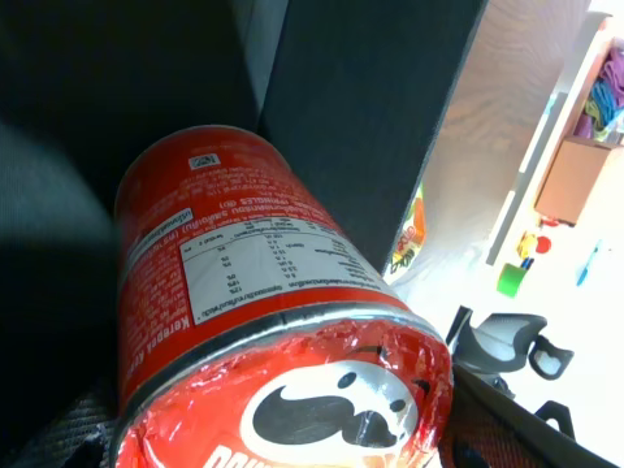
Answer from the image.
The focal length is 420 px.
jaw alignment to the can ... Right 0.3 cm; up 2.0 cm
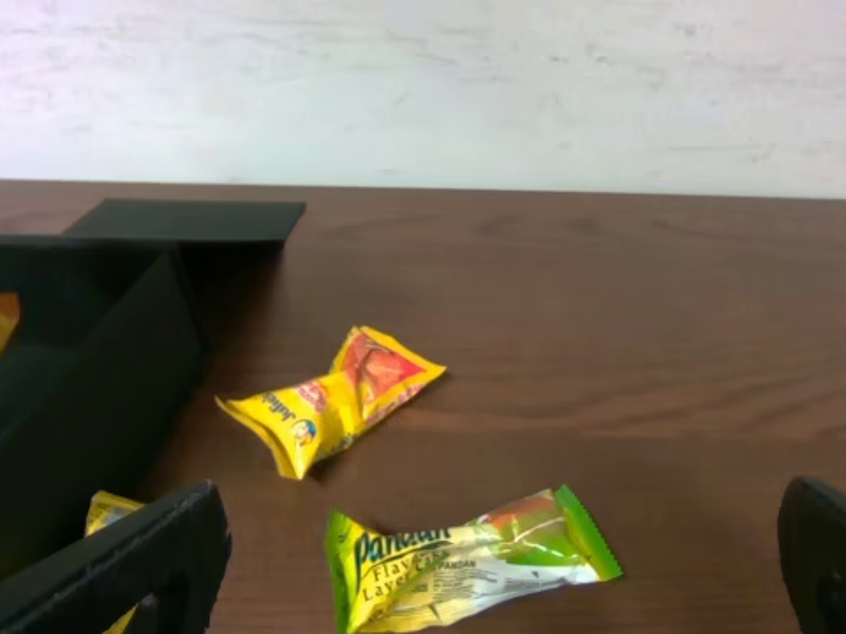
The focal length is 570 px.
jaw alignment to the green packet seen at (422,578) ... Left 2.9 cm; down 12.2 cm
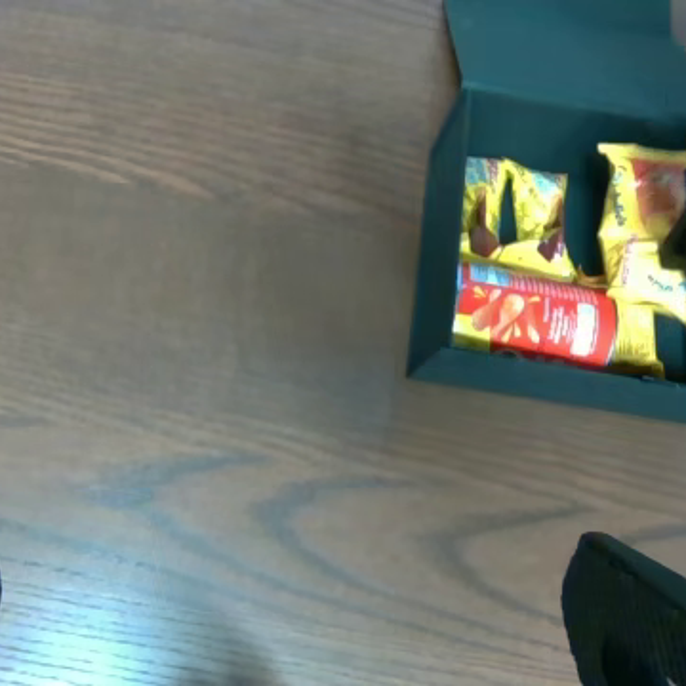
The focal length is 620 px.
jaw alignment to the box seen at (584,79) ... Right 21.2 cm; up 5.0 cm
